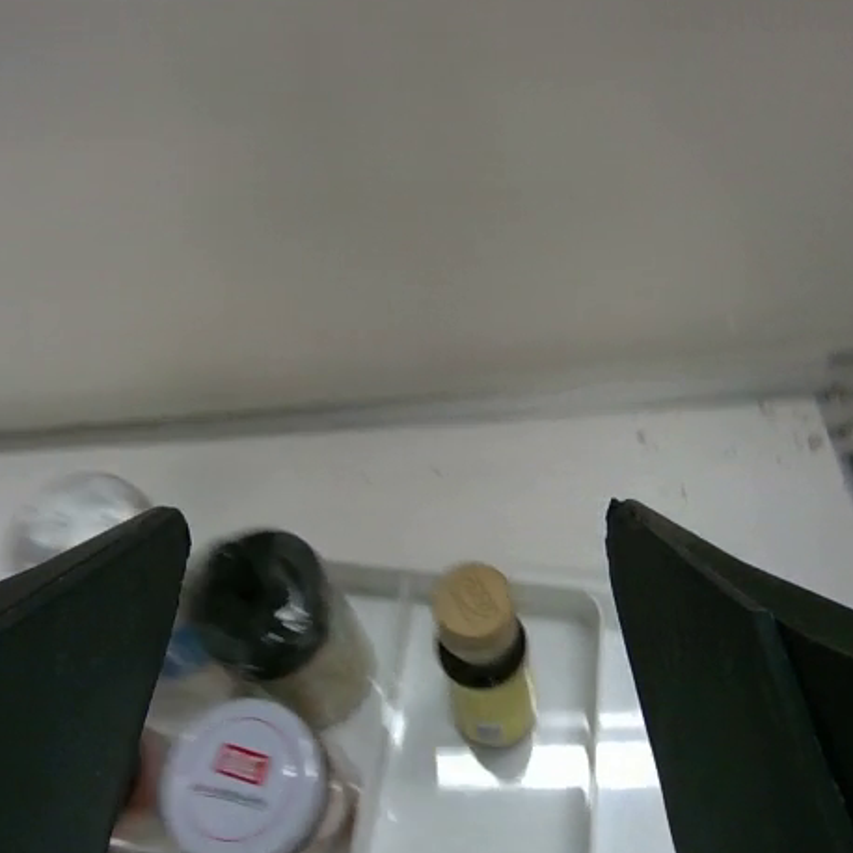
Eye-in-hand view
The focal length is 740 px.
For alignment with the white divided tray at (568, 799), what lateral step should the arm take? No need to be exact.
Right by 3 inches.
the depth at the white divided tray? No need to be exact.
14 inches.
